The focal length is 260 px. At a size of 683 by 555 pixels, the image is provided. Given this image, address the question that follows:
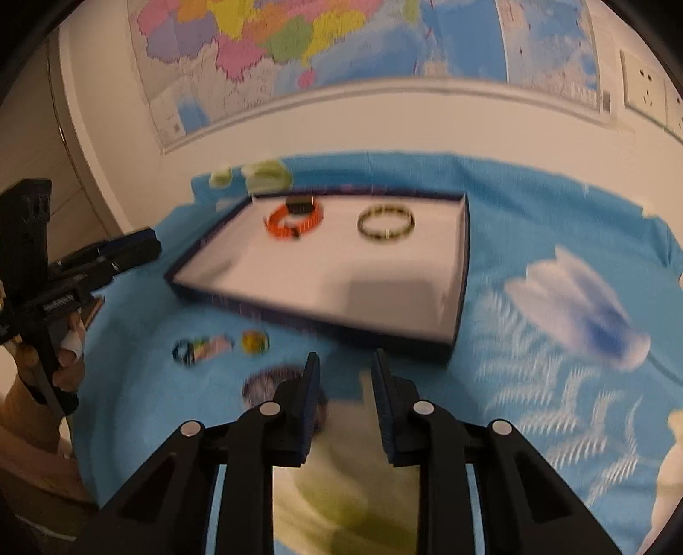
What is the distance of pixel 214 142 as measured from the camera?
44.2cm

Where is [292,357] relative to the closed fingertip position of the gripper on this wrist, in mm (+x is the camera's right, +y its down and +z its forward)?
(-38, 9, 56)

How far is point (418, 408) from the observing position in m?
0.07

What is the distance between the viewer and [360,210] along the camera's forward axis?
30.1cm

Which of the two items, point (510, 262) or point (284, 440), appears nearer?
point (284, 440)

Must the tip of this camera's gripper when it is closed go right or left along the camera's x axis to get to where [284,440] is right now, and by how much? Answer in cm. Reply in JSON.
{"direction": "left", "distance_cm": 1.9}

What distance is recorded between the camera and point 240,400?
167mm

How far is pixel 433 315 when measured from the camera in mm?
186

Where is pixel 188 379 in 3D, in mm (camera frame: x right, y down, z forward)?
(-132, 71, 186)

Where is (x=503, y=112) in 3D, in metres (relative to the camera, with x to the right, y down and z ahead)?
(0.199, -0.229, 0.220)

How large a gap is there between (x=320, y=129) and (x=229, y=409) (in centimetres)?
39.4

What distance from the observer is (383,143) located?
331 mm

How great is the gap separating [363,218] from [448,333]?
0.17 m

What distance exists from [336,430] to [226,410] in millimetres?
83

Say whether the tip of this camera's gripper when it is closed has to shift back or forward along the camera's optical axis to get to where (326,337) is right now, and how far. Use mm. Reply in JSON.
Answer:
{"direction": "forward", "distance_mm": 52}

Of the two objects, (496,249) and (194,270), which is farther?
(194,270)

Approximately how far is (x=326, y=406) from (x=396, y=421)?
91 mm

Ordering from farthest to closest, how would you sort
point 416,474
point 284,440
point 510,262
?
point 510,262 > point 416,474 > point 284,440

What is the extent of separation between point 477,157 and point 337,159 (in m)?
0.21

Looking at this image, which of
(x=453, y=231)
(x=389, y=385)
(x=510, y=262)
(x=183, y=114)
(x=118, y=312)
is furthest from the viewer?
(x=183, y=114)

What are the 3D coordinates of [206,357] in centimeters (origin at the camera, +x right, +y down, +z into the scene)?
(-11.7, 5.3, 19.8)

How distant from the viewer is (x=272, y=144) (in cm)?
40.2

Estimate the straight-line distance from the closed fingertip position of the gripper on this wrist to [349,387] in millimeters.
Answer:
39

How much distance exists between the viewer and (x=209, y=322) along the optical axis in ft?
0.75

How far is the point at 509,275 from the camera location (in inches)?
7.58

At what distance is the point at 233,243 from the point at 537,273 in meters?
0.35
